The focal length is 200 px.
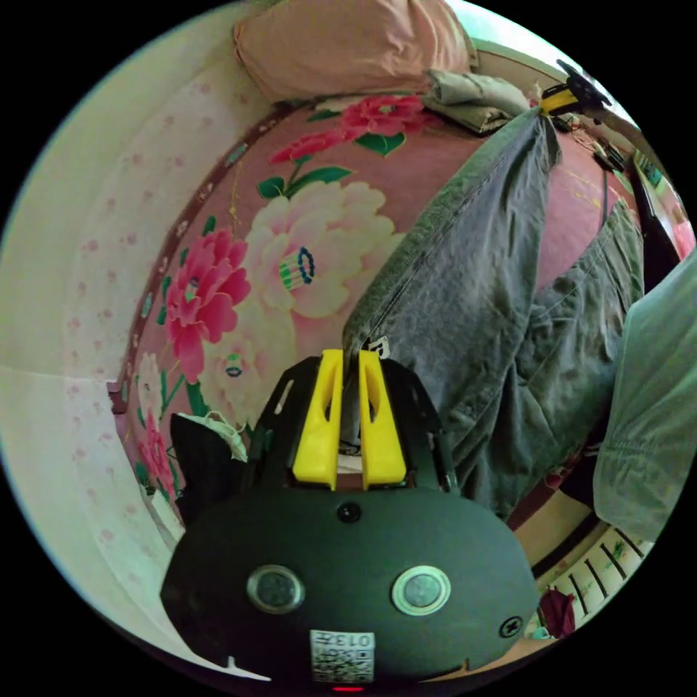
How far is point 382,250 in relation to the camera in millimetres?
499

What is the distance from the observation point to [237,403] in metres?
0.63

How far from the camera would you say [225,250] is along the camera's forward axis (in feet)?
2.43

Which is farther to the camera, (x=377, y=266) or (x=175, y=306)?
(x=175, y=306)

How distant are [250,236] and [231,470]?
882 mm

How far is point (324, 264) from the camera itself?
1.821 feet

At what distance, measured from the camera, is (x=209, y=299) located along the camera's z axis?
0.74 metres

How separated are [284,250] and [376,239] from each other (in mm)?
317

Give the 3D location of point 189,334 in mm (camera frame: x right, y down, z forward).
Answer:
(-764, -94, 784)

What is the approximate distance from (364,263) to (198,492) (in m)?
0.95

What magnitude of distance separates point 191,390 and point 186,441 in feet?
0.92

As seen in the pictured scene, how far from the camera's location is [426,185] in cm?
46.6

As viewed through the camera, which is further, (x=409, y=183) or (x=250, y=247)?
(x=250, y=247)

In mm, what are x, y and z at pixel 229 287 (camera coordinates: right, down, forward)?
(-486, -263, 700)

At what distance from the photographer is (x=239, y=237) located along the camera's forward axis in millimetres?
715

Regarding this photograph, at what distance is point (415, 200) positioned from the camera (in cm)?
47.5

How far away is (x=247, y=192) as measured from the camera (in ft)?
2.46

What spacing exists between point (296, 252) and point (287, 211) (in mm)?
219

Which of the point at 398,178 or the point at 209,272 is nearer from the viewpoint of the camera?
the point at 398,178

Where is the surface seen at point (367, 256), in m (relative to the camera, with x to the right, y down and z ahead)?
(0.041, -0.263, 0.513)

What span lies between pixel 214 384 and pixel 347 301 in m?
0.60
